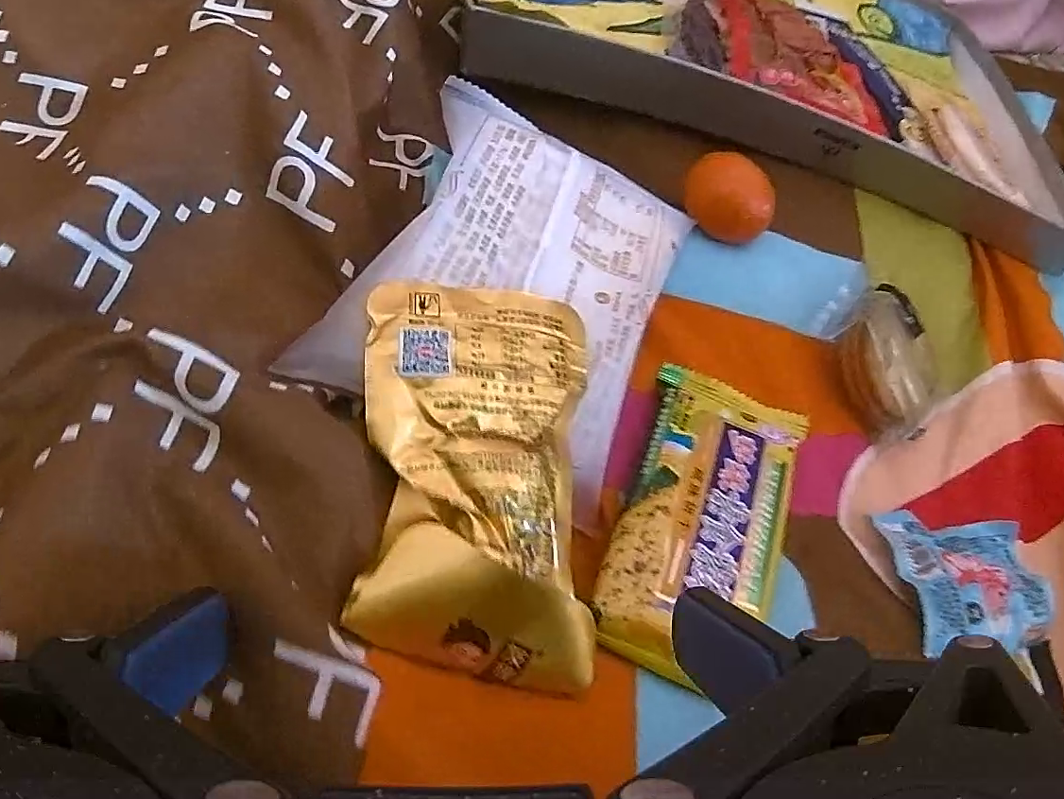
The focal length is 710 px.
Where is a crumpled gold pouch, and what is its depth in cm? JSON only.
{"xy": [476, 482], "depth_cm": 17.1}
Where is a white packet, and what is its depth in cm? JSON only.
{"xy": [528, 246], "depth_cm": 20.5}
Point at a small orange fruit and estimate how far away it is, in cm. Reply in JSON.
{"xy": [729, 197], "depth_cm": 24.0}
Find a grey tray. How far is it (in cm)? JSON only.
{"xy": [945, 194], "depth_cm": 26.0}
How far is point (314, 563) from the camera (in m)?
0.158
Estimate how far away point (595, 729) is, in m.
0.163
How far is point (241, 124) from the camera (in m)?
0.192
